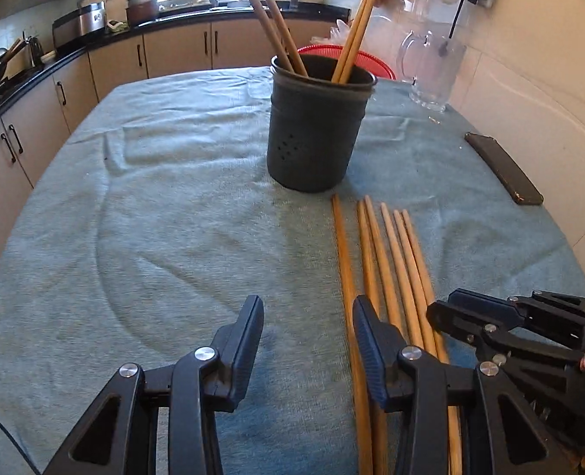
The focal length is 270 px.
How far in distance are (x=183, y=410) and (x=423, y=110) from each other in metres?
0.511

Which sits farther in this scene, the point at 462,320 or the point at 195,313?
the point at 195,313

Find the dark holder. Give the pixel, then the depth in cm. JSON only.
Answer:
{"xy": [317, 128], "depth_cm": 17.7}

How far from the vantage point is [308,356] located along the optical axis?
0.142 m

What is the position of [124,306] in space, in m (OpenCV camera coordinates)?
(-0.113, 0.046, 0.147)

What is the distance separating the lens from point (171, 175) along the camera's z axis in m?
0.227

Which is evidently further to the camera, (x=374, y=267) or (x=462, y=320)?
(x=374, y=267)

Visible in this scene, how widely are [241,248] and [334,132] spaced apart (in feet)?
0.351

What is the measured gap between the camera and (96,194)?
0.205m

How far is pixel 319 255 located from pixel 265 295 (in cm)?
4.9

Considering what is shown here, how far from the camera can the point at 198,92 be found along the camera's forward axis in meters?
0.354

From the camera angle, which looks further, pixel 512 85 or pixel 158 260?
pixel 512 85

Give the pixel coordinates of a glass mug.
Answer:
(432, 72)

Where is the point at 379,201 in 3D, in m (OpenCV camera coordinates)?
(0.078, -0.032, 0.228)

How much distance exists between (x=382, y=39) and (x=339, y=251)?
1.057m

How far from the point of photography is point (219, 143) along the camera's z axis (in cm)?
26.4

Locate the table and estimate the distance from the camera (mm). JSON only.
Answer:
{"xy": [117, 214], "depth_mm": 193}

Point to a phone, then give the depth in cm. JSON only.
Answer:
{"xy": [503, 167], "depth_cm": 29.6}

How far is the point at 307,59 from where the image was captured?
19.1 centimetres

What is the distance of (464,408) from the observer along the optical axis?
0.061 metres

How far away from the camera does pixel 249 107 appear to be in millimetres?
321
